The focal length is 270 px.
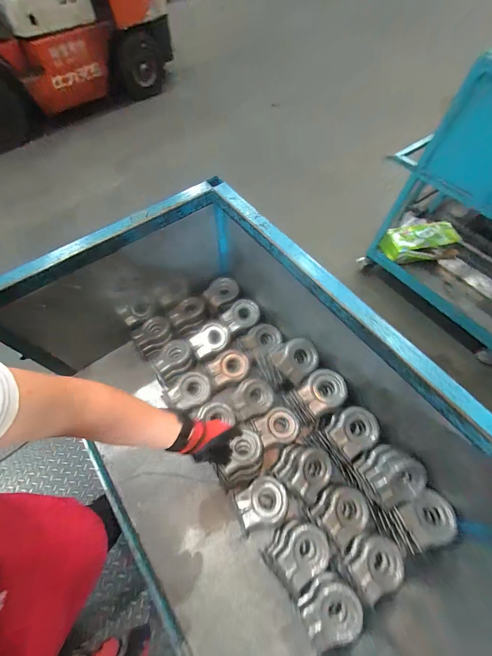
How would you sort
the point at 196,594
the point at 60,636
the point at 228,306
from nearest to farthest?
the point at 60,636
the point at 196,594
the point at 228,306

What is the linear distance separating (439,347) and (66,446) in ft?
6.649

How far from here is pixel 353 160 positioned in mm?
1574

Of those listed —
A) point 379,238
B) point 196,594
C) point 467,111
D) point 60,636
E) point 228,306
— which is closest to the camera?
point 60,636

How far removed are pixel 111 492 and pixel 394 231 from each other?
1.826 meters

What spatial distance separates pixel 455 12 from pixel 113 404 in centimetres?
174.5

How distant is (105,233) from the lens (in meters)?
0.574

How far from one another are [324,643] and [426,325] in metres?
1.653

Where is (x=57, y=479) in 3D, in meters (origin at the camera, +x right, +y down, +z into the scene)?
(-0.698, 0.558, 0.918)

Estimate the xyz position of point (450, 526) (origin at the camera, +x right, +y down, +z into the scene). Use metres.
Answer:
(0.421, 0.417, 0.575)

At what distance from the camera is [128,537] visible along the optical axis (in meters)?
0.613

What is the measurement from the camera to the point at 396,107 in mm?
1376

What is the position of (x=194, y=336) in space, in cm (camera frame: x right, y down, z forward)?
(-16.2, 2.9, 80.8)

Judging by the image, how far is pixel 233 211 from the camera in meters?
0.646

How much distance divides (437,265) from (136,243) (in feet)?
5.308

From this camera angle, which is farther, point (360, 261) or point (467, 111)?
point (360, 261)

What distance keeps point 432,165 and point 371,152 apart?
0.422 meters

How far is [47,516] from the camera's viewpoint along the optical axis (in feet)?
1.514

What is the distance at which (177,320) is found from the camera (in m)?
0.836

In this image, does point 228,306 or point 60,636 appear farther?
point 228,306

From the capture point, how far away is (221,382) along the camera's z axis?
0.768 metres

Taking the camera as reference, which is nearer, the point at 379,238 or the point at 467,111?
the point at 467,111

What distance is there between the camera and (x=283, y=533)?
24.38 inches
